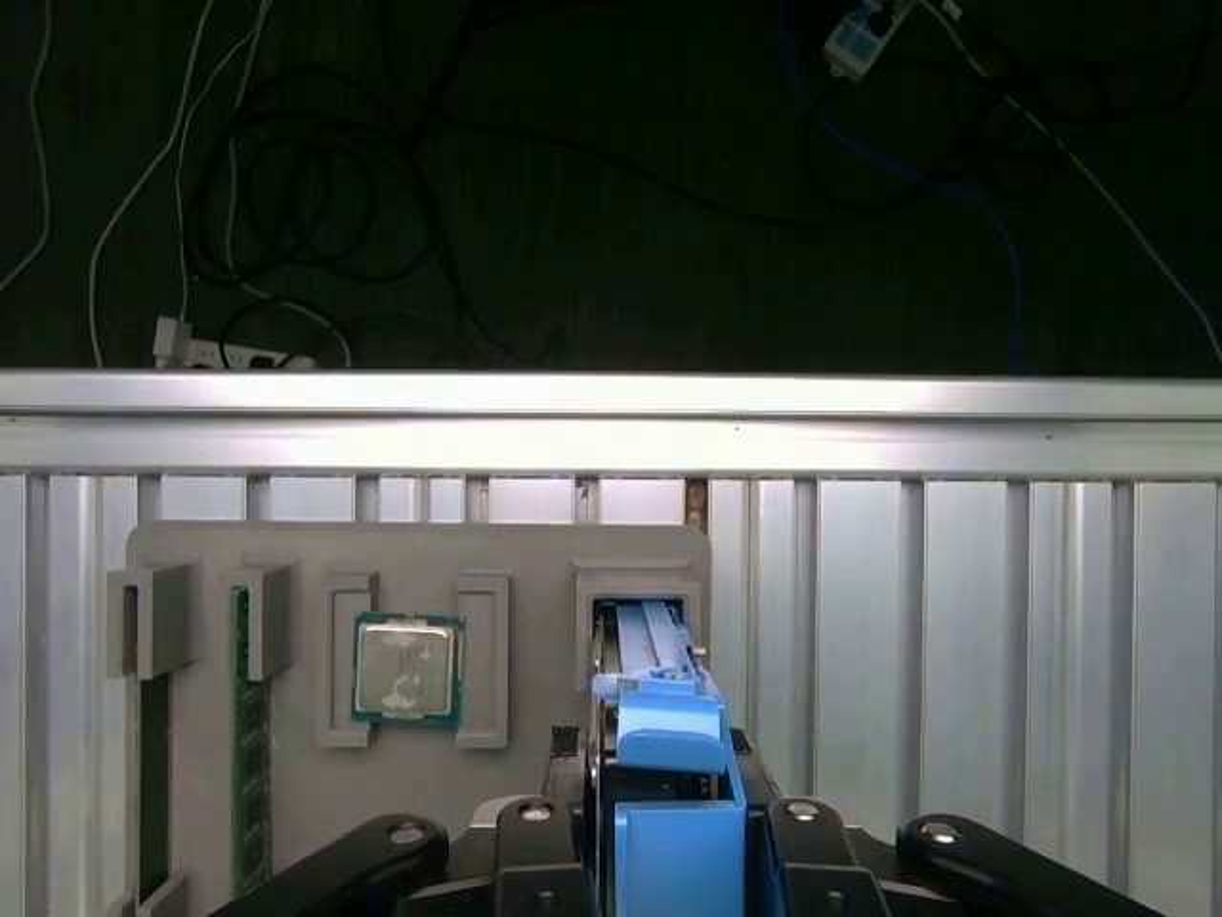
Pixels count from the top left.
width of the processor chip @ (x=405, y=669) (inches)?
Probably around 1.4 inches.
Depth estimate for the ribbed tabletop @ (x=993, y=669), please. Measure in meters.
It's 0.278 meters away.
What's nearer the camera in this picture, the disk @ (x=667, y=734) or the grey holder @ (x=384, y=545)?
That would be the disk.
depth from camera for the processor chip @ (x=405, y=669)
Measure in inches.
10.0 inches, roughly.
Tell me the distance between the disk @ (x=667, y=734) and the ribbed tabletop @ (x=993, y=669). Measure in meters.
~0.200 meters
